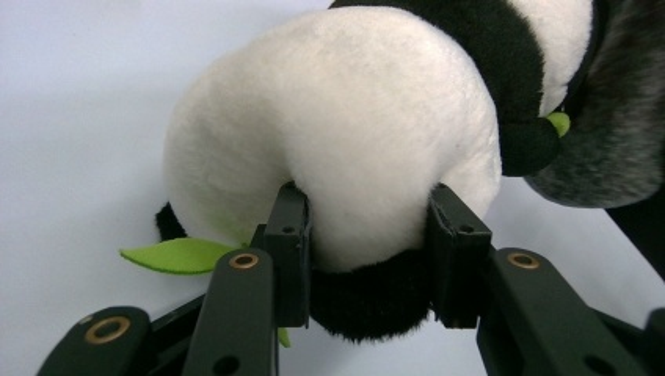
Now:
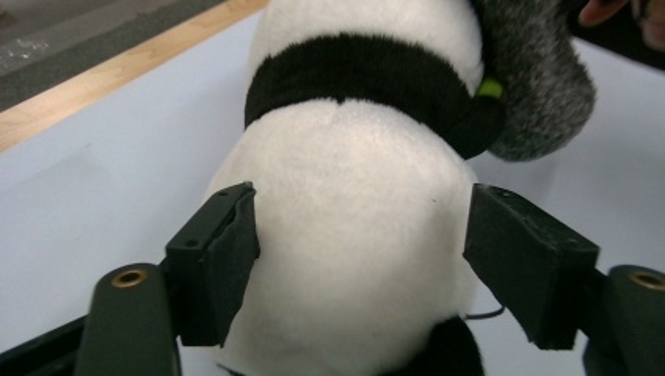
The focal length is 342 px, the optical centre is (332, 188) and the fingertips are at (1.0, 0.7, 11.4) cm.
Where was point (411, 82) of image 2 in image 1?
[501, 50]
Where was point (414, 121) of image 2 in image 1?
[481, 77]
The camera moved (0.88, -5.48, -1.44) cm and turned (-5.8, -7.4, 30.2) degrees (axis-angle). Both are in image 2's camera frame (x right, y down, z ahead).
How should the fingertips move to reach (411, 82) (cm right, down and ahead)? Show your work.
Same point in image 1: (501, 50)
Lens distortion: small
Corrected for the turn = (501, 50) rotated by (5.8, 7.4, -30.2) degrees = (453, -89)
Disparity in y = -89 − 82 = -171 px
Pixels from centre = -89 − 188 = -277 px
Depth = (focal length × move down − pixels from centre × move ahead) ÷ disparity = (342 × (-5.48) − (-277) × (-1.44)) ÷ (-171) = (-1874.16 − 398.88) ÷ (-171) = -2273.04 ÷ (-171) = 13.3 cm
Right of the camera = (x − centre x) × depth ÷ focal length = (411 − 332) × 13.3 ÷ 342 = 3.1 cm
Down from the camera = (y − centre y) × depth ÷ focal length = (82 − 188) × 13.3 ÷ 342 = -4.1 cm
From the fingertips = (right, down, depth) − fingertips = (3.1, -4.1, 13.3) − (1.0, 0.7, 11.4) = (2.1, -4.8, 1.9) cm
Between the fingers? no
